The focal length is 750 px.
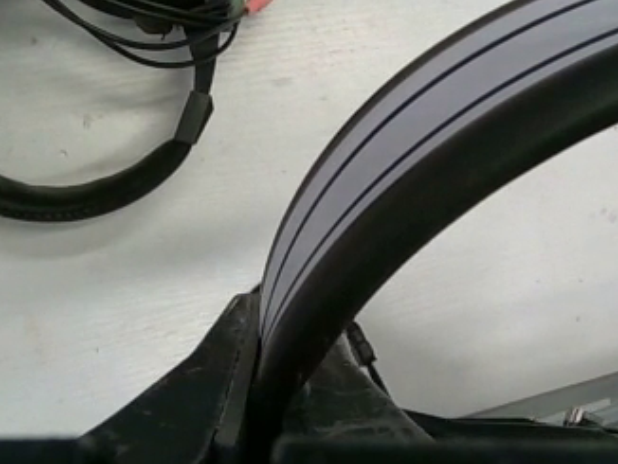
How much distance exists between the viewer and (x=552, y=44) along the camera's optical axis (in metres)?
0.086

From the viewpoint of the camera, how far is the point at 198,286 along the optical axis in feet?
1.289

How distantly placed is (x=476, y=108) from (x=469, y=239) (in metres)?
0.362

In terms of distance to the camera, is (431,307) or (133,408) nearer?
(133,408)

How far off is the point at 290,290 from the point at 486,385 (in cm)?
37.9

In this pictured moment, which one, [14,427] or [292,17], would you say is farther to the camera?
[292,17]

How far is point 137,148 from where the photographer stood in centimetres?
37.8

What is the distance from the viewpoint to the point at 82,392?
380mm

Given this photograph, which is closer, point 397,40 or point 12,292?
point 12,292

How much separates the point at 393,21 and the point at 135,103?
149 mm

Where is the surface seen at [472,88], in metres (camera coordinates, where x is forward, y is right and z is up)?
(0.089, 0.020, 0.017)

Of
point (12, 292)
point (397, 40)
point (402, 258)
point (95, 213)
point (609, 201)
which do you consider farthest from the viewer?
point (609, 201)

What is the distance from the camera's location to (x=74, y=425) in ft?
1.245

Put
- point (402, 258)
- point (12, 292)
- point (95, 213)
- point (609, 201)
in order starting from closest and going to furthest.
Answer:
point (402, 258) → point (95, 213) → point (12, 292) → point (609, 201)

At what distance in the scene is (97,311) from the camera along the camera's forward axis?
379 mm

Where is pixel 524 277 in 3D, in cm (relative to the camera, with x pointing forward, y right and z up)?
(45.0, 13.0, -2.7)

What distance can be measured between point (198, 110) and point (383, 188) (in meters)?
0.265

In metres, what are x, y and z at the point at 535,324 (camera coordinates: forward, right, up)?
(0.455, 0.139, -0.057)

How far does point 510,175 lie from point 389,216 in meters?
0.014

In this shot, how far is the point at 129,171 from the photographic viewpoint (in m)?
0.346

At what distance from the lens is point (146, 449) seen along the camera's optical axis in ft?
0.246

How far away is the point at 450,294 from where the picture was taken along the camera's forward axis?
1.432 ft
